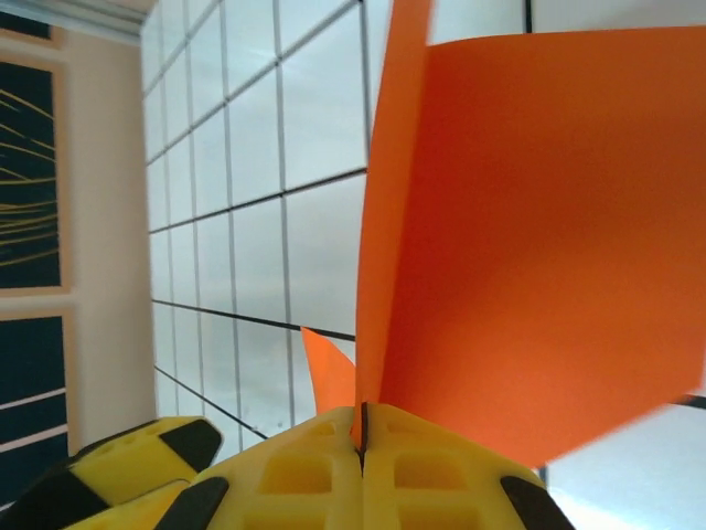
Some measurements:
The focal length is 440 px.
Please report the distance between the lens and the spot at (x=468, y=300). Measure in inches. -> Looks like 7.0 in.
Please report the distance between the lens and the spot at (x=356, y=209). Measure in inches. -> Looks like 10.3 in.
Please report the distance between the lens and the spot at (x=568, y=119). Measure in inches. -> Looks like 5.9 in.
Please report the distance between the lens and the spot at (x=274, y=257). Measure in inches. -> Looks like 13.5 in.
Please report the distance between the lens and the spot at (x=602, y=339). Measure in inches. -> Looks like 5.8 in.
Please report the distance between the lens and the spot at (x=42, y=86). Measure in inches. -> Looks like 23.9 in.
